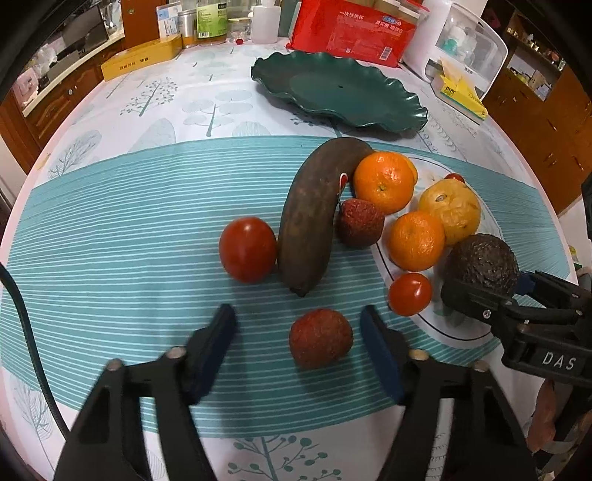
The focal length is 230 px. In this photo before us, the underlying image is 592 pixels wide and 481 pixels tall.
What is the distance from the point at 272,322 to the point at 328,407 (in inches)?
2.41

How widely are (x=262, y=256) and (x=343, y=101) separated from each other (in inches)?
9.21

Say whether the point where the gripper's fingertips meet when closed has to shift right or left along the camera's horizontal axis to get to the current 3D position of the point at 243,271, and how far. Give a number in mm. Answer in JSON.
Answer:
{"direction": "left", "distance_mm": 26}

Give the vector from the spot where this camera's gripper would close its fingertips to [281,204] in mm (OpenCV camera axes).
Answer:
(-9, -68, 29)

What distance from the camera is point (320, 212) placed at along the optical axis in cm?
12.5

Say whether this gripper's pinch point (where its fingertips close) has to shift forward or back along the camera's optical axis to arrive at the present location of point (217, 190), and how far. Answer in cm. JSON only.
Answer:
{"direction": "forward", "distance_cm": 2.8}

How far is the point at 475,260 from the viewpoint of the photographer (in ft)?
0.363

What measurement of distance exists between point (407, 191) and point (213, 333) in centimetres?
14.6

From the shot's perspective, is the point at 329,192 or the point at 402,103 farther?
the point at 402,103

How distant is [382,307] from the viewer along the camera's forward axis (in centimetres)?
13.7

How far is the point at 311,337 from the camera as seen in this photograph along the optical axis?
100 millimetres

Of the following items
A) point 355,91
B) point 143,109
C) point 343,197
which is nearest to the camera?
point 343,197

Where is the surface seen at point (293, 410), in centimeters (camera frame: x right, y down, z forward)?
(0.0, 8.9, 10.5)

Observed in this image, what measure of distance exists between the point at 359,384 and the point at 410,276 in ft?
0.237

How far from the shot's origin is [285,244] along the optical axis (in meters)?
0.121

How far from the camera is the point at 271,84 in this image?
0.212 m

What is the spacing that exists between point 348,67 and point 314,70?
6.7cm

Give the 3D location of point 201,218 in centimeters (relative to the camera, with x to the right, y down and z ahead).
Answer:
(-6.4, -2.2, 14.7)

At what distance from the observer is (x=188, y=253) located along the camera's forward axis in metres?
0.136

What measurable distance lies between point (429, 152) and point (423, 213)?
155 mm

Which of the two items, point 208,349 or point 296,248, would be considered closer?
point 208,349

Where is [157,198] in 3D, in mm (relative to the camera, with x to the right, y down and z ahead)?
(-106, -40, 149)

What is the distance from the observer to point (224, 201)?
15.5 centimetres

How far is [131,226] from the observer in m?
0.137

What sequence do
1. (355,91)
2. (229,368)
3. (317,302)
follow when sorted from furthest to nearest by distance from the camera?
1. (355,91)
2. (317,302)
3. (229,368)

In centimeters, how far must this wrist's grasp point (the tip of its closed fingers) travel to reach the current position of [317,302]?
1.5
